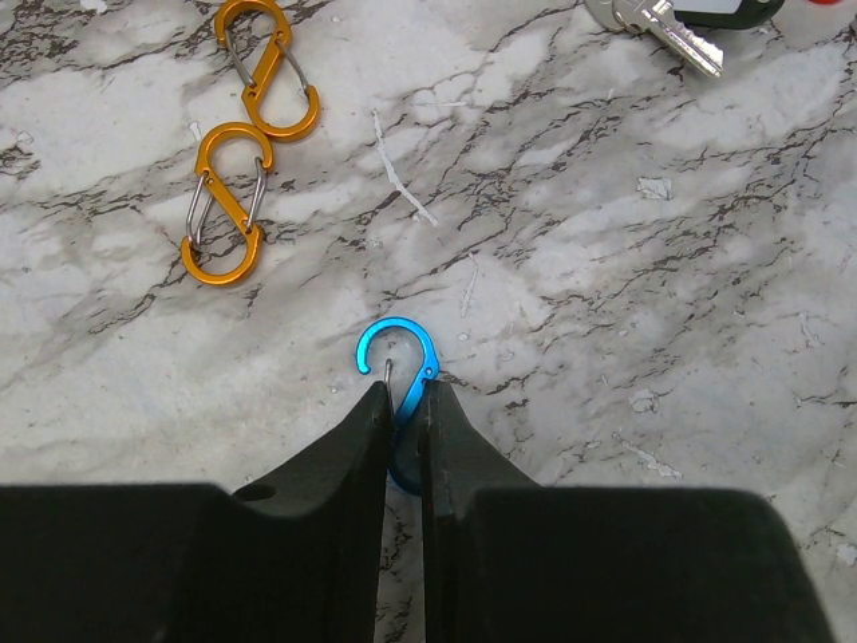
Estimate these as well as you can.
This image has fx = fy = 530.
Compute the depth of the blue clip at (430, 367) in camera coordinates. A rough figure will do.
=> ~0.15 m
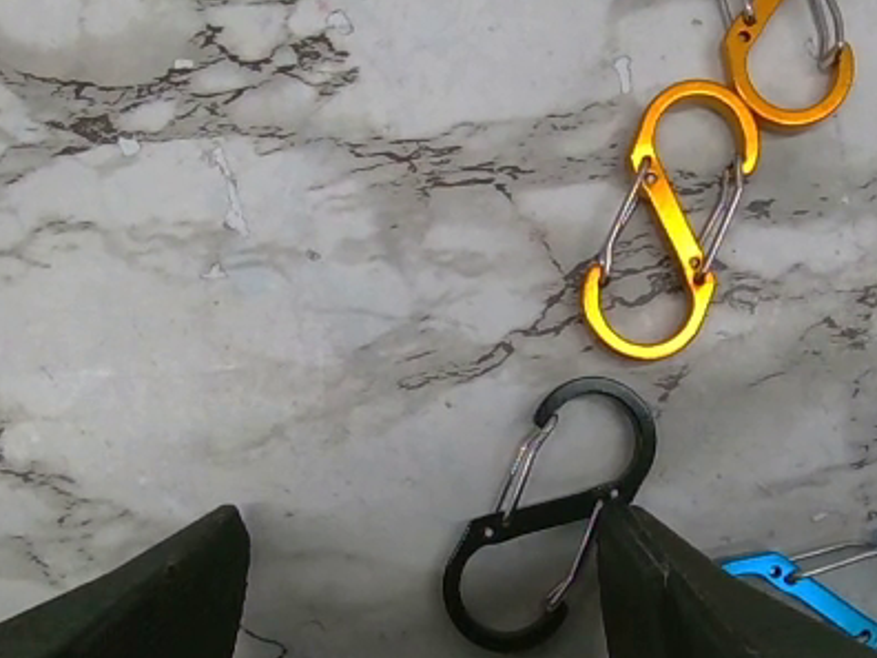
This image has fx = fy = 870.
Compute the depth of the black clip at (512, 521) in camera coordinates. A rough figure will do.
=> ~0.15 m
